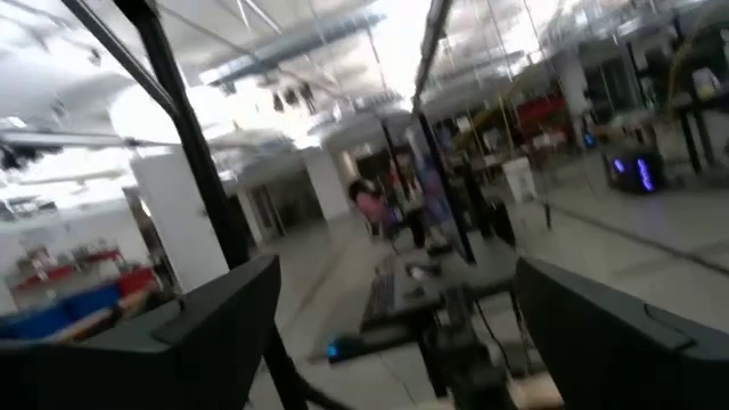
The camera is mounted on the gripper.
> Which object lies further away from the lens, the point at <193, 141> or the point at <106, 196>?
the point at <106, 196>
> I'd like the distance from the camera to the point at <507, 105>. (Unit: feet)
17.3 ft
> How far from the camera would you say the point at <336, 374> is, in feet?
9.0 ft
